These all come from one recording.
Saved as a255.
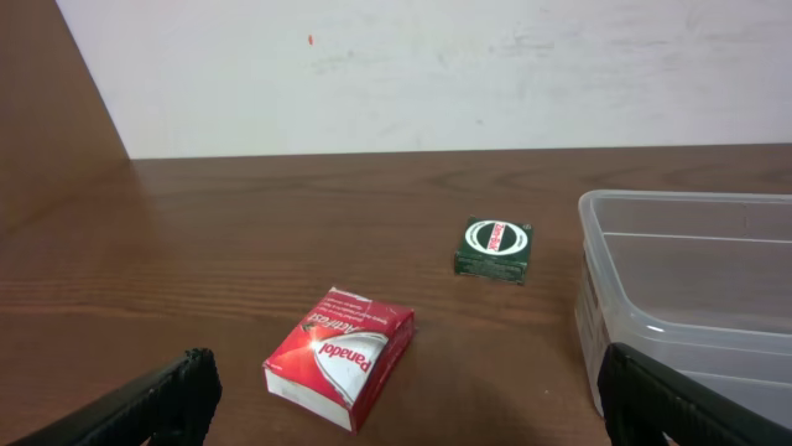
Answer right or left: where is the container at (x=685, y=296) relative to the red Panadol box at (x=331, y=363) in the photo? right
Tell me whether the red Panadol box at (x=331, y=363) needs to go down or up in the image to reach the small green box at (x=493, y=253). up
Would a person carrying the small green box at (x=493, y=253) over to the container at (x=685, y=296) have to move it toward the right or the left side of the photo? right
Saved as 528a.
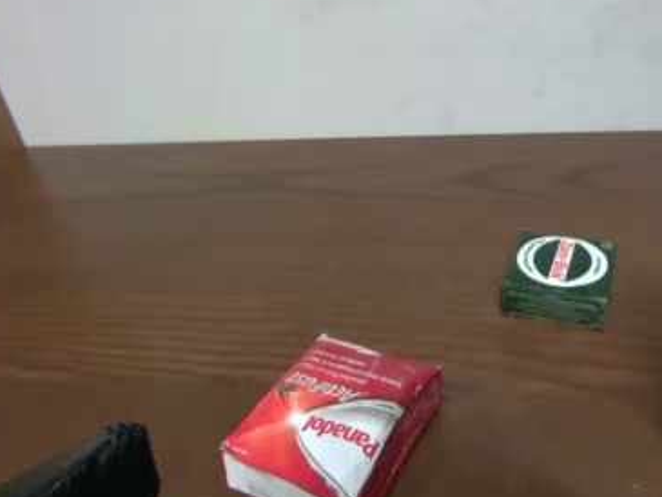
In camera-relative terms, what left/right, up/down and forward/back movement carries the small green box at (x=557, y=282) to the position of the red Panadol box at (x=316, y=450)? 12.7 cm left, 6.5 cm down, 10.0 cm back
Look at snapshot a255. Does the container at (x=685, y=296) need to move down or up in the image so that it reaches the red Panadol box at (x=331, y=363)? down
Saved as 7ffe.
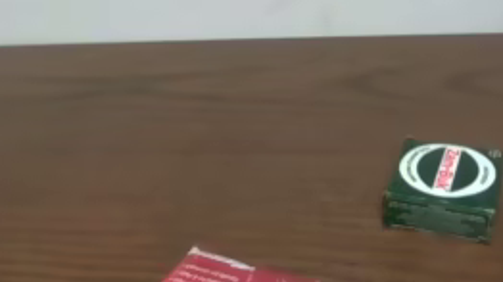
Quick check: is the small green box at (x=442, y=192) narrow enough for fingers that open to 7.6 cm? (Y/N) Y
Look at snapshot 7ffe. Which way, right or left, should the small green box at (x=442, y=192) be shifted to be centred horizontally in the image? left
